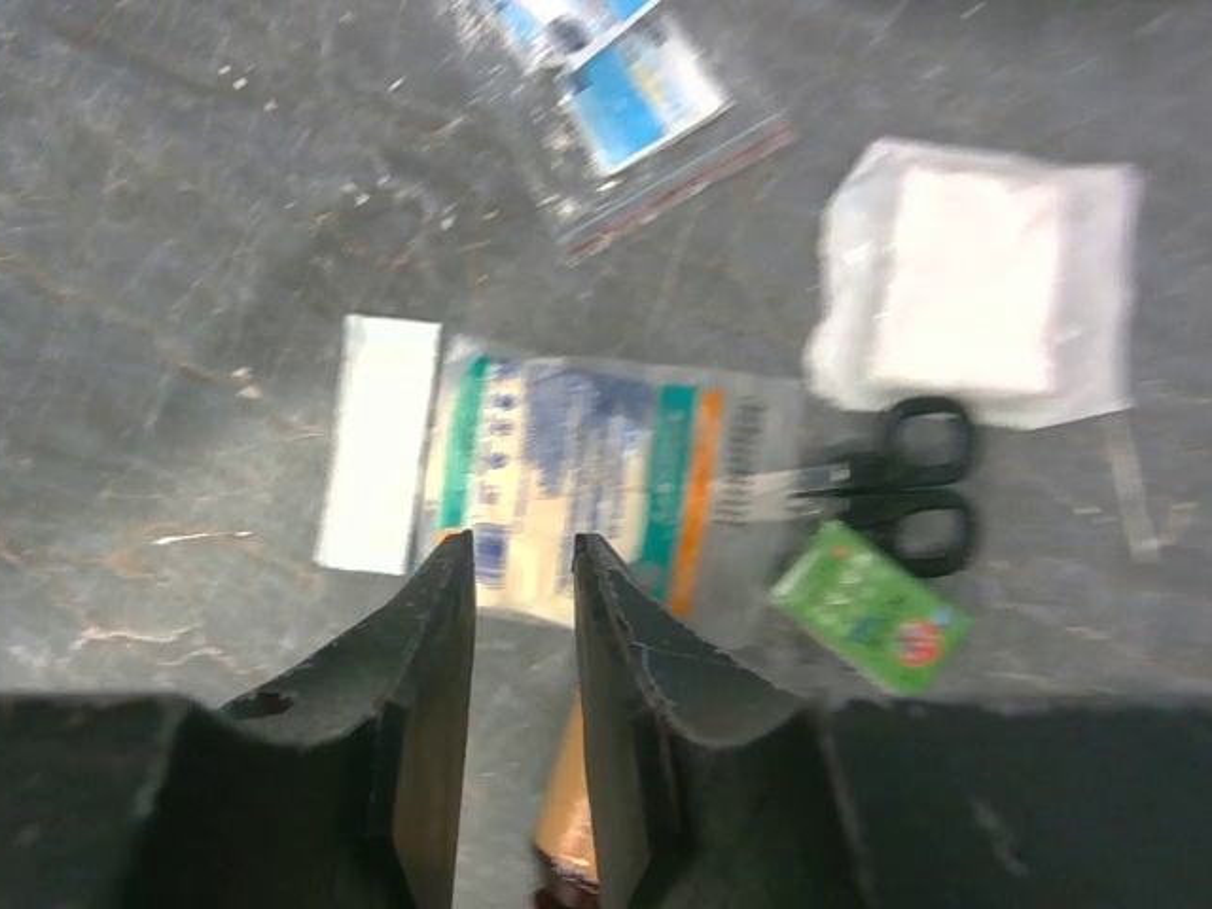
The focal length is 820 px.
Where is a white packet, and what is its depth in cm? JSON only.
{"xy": [974, 237], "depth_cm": 28.1}
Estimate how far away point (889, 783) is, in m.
0.03
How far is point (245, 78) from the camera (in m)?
0.29
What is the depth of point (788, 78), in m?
0.29
